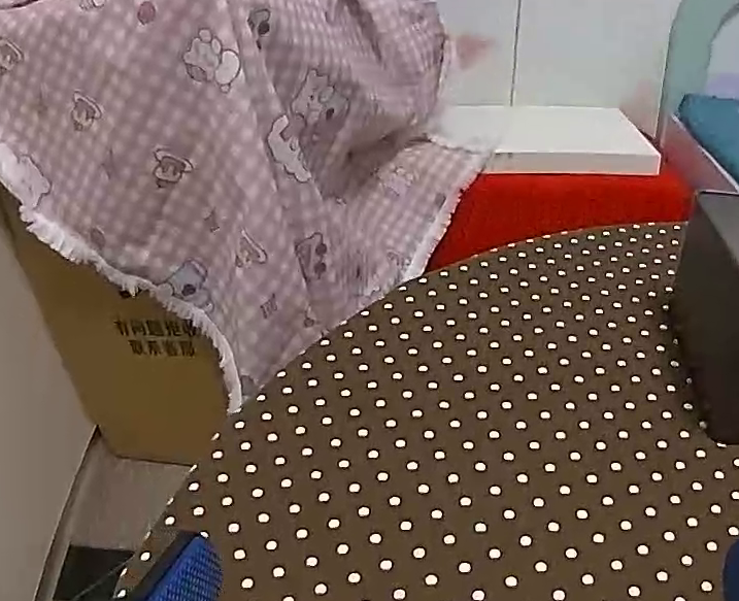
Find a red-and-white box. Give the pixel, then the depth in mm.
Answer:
(563, 181), 1183 mm

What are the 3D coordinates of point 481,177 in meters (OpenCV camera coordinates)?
(0.215, -0.242, 1.211)

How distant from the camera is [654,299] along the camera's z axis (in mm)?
300

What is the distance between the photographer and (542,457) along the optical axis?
8.93 inches

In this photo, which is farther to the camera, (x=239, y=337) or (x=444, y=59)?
(x=444, y=59)

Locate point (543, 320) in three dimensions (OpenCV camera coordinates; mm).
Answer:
(83, 9, 294)

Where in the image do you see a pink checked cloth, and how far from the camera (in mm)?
[202, 107], 698 mm

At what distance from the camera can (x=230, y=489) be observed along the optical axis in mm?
228

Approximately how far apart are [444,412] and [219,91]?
55.7cm

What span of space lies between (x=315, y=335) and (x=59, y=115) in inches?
18.13

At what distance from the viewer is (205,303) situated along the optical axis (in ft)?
2.814

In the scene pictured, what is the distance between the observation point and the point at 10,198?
84.7cm

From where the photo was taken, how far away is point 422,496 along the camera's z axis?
0.716ft

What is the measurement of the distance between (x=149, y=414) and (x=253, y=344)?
0.375 metres

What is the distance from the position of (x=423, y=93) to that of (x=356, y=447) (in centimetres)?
100.2

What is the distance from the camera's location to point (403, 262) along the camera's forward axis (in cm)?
115.4

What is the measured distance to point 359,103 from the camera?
949 millimetres

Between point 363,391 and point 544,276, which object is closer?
point 363,391

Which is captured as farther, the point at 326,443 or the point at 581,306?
the point at 581,306
